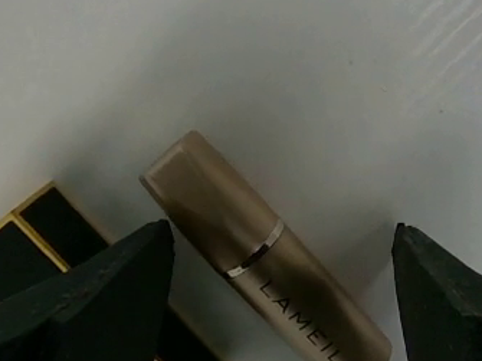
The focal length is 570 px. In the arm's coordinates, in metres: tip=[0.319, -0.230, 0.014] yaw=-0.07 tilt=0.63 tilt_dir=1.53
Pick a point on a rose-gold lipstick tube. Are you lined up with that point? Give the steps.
Rose-gold lipstick tube: pixel (266, 265)
Going straight down, the gripper lands at: (282, 234)
Gap right in the picture: about -0.004 m
Gap up in the picture: about -0.004 m
Picture right, in the arm's axes = (cos(yaw), sin(yaw)) = (cos(-0.07), sin(-0.07)) = (0.998, -0.070)
Picture up, in the arm's axes = (-sin(yaw), cos(yaw)) = (0.070, 0.998)
Move = gap right * picture right + gap up * picture up = -0.004 * (0.998, -0.070) + (-0.004) * (0.070, 0.998) = (-0.004, -0.004) m
Target = tip + move = (0.319, -0.230) + (-0.004, -0.004) = (0.315, -0.234) m
Length of the move = sqrt((-0.004)^2 + (-0.004)^2) = 0.006 m
Lined up (within 0.02 m)? 0.006 < 0.02, so yes
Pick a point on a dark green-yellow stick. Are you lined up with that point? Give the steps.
Dark green-yellow stick: pixel (58, 250)
Going straight down, the gripper lands at: (282, 234)
Gap right in the picture: about -0.054 m
Gap up in the picture: about 0.001 m
Picture right, in the arm's axes = (cos(yaw), sin(yaw)) = (cos(-0.07), sin(-0.07)) = (0.998, -0.070)
Picture up, in the arm's axes = (-sin(yaw), cos(yaw)) = (0.070, 0.998)
Move = gap right * picture right + gap up * picture up = -0.054 * (0.998, -0.070) + 0.001 * (0.070, 0.998) = (-0.054, 0.005) m
Target = tip + move = (0.319, -0.230) + (-0.054, 0.005) = (0.265, -0.225) m
Length of the move = sqrt((-0.054)^2 + 0.005^2) = 0.054 m
Lined up (within 0.02 m)? 0.054 >= 0.02, so no
